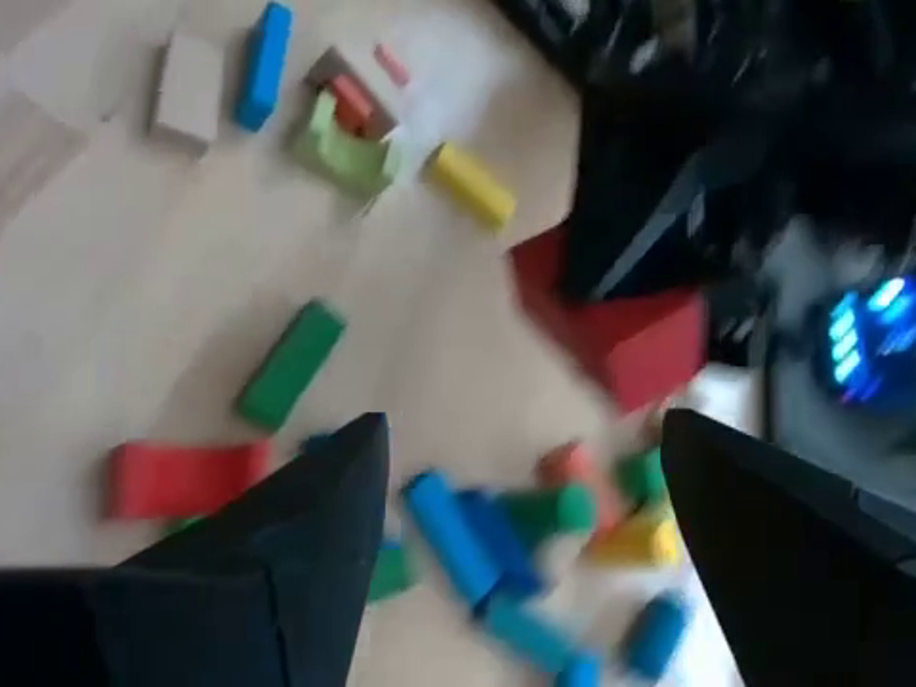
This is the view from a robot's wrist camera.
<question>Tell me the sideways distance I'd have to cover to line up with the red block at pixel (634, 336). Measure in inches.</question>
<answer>1.4 inches to the right.</answer>
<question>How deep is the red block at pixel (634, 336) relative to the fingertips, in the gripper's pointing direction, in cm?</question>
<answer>5.6 centimeters.</answer>
